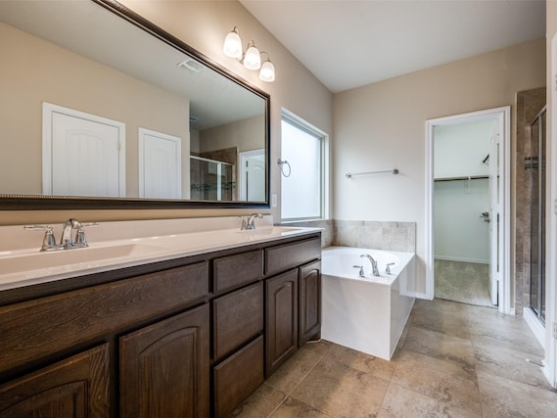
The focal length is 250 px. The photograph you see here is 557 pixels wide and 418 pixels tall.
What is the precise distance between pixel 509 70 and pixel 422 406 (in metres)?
2.96

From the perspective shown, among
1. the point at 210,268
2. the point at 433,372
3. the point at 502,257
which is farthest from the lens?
the point at 502,257

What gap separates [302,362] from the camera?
5.62ft

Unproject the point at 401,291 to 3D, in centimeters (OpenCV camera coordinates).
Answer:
(104, 69, 212)

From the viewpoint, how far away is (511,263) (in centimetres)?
238

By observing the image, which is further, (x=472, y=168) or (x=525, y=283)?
(x=472, y=168)

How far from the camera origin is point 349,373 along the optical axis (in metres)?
1.60

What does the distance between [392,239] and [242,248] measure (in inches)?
90.5

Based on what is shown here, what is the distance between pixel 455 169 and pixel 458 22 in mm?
3024

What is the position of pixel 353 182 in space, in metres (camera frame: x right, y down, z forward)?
(0.97, -0.34, 3.23)

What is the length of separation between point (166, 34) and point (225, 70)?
44 cm

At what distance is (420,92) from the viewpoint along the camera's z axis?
2815mm

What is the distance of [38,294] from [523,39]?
146 inches

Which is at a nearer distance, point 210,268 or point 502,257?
point 210,268

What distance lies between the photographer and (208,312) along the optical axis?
1063 millimetres

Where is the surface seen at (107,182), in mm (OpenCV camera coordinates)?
(-807, -125, 1213)

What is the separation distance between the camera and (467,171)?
4358 mm

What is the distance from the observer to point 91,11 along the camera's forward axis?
1.17m

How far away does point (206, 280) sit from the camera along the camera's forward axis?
3.46ft

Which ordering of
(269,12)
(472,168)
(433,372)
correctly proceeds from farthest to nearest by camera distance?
1. (472,168)
2. (269,12)
3. (433,372)

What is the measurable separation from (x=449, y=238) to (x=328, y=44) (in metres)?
4.01

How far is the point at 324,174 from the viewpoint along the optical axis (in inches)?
130

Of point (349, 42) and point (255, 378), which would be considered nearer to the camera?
point (255, 378)
